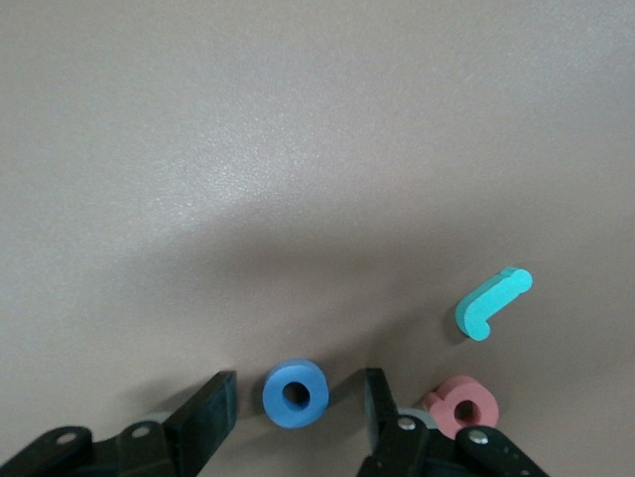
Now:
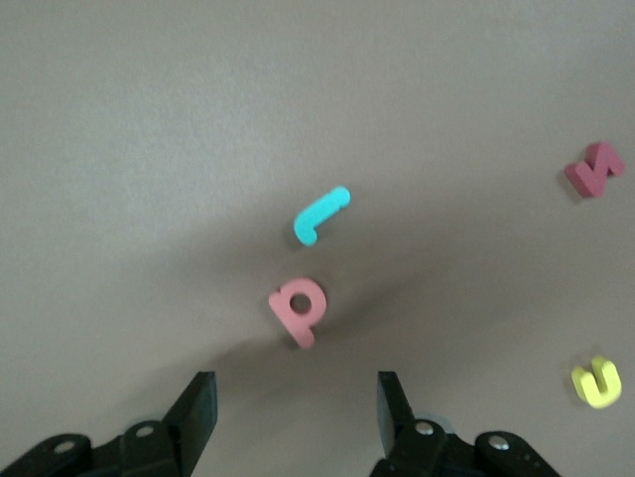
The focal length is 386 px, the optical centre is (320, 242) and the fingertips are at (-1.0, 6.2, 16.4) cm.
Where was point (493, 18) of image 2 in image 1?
out of view
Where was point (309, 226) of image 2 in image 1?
[480, 317]
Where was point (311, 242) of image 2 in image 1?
[481, 338]
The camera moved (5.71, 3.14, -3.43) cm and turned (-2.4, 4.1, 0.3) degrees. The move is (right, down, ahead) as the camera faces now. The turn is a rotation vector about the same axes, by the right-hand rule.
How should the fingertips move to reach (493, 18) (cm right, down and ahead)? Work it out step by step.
In image 1: out of view, so can't triangulate
Estimated depth: about 19.4 cm
Right of the camera: about 8.8 cm
Down from the camera: about -11.4 cm
From the fingertips = (right, down, depth) - fingertips = (8.8, -11.4, 19.4) - (-1.0, 6.2, 16.4) = (9.8, -17.6, 3.0) cm
If I closed now, would that point be between the fingertips? no
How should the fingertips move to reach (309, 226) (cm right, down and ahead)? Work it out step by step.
In image 1: (480, 317)
Lens distortion: small
Corrected for the turn = (480, 317) rotated by (2.4, -4.1, -0.3) degrees = (448, 298)
Disparity in x = 448 - 309 = 139 px
Pixels from centre = 448 - 320 = 128 px
Depth = (focal length * move right - pixels from centre * move ahead) / disparity = (386 * 5.71 - 128 * (-3.43)) / 139 = (2204.06 - (-439.04)) / 139 = 2643.1 / 139 = 19.0 cm
Right of the camera = (x - centre x) * depth / focal length = (309 - 320) * 19.0 / 386 = -0.5 cm
Down from the camera = (y - centre y) * depth / focal length = (226 - 242) * 19.0 / 386 = -0.8 cm
From the fingertips = (right, down, depth) - fingertips = (-0.5, -0.8, 19.0) - (-1.0, 6.2, 16.4) = (0.5, -7.0, 2.6) cm
If I closed now, would that point be between the fingertips? no
